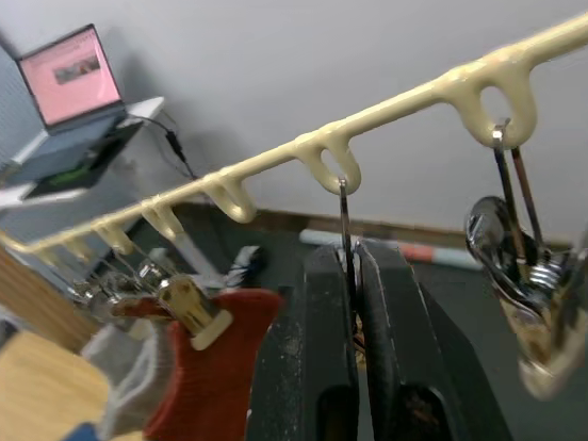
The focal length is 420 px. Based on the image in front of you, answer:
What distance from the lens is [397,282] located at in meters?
0.08

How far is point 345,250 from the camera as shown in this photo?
0.352ft

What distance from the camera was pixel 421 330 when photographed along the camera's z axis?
0.219 feet

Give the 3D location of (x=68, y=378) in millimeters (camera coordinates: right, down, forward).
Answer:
(-241, 169, 455)

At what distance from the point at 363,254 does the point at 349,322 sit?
2.5cm

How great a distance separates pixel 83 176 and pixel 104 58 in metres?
0.37

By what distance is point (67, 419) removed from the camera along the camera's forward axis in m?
0.42

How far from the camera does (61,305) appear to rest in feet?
1.68

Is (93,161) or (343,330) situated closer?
(343,330)

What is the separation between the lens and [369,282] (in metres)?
0.08

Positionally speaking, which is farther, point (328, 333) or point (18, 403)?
point (18, 403)

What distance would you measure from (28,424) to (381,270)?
19.43 inches

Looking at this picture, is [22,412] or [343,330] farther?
[22,412]

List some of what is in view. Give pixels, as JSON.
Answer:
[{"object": "clip", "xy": [344, 208]}]

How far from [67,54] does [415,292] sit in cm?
136.2

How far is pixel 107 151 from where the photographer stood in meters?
0.99

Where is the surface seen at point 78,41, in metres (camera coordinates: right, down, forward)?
(-0.588, -0.490, 1.139)

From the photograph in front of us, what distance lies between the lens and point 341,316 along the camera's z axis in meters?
0.07
